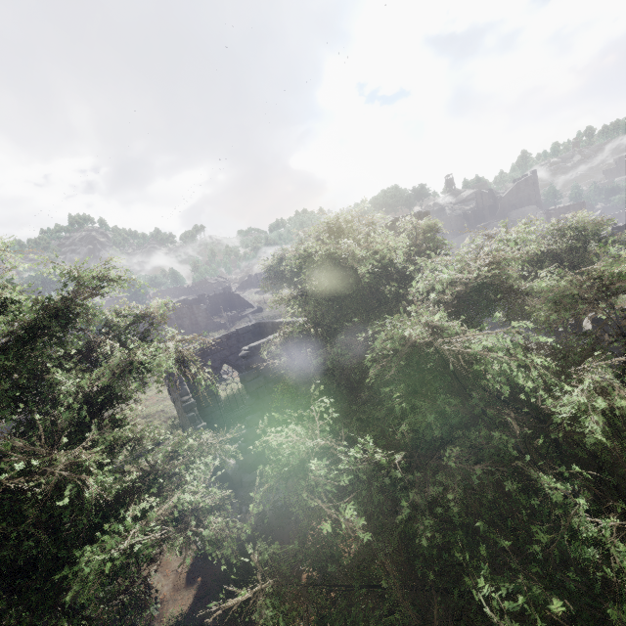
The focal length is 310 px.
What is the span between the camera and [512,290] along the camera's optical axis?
21.9 feet

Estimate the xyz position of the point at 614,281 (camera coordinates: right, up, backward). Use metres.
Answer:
(3.91, 0.41, -4.05)

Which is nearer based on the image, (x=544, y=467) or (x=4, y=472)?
(x=544, y=467)

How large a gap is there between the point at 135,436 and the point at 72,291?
3577 millimetres

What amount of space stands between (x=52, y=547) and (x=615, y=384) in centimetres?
683

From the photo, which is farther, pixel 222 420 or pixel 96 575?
pixel 222 420

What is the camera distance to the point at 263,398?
482 inches

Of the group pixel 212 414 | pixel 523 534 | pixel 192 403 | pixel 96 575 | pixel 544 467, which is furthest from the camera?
pixel 212 414

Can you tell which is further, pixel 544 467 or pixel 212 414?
pixel 212 414

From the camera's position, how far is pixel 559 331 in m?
18.3

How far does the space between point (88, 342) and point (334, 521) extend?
289 inches

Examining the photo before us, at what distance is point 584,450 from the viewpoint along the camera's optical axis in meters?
3.49

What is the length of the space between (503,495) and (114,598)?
623cm

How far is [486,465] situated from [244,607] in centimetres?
846

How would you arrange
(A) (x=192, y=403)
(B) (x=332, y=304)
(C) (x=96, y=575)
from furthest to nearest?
(A) (x=192, y=403) → (B) (x=332, y=304) → (C) (x=96, y=575)

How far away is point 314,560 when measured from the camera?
10.9ft

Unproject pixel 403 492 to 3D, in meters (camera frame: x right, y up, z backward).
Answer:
(0.82, -1.64, -2.85)

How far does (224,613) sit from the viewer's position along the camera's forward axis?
307 inches

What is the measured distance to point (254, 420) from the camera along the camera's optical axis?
39.1 ft

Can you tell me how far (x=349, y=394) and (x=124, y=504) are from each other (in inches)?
207

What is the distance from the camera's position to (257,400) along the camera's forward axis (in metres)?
12.1

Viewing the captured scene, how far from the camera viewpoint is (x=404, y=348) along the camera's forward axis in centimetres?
307

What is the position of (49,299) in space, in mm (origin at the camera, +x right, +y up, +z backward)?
(-4339, 217, -5152)
